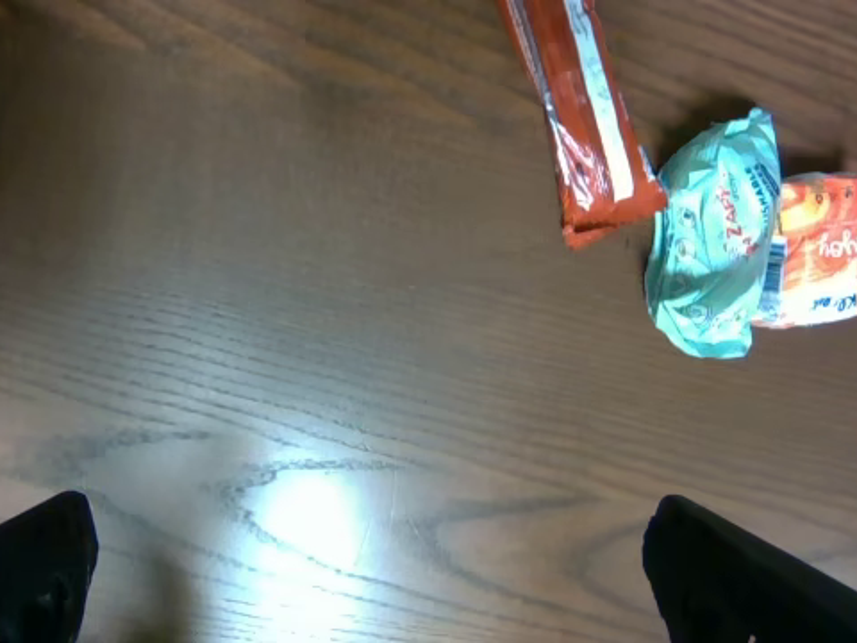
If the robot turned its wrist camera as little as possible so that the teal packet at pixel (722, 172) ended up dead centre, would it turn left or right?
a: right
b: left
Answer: a
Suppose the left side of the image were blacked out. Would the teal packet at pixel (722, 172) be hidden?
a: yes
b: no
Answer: b
